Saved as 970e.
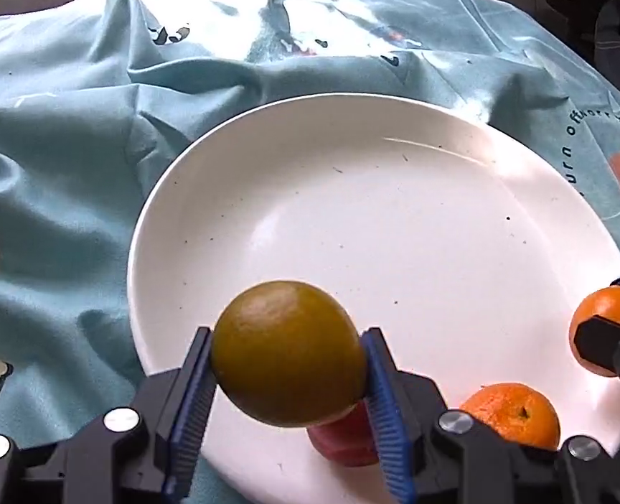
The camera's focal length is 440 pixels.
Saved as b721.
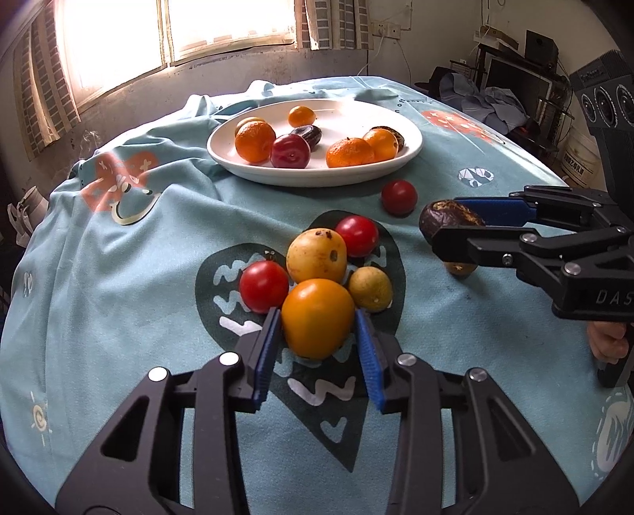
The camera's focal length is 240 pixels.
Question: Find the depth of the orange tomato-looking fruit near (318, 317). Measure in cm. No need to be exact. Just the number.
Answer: 11

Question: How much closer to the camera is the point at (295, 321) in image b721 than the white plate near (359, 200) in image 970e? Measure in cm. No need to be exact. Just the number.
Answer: 14

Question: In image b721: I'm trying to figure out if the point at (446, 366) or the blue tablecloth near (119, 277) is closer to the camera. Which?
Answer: point at (446, 366)

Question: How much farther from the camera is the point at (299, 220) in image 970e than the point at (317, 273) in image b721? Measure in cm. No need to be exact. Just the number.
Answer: 10

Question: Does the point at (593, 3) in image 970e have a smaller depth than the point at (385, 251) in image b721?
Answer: no

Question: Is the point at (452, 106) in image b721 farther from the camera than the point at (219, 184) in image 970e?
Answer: yes

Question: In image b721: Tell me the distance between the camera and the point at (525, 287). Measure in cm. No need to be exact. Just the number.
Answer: 14

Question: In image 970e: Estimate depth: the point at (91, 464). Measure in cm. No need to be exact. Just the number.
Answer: 6

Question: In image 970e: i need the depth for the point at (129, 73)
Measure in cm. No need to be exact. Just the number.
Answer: 29

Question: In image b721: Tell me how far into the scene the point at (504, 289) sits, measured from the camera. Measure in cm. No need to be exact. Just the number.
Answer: 14

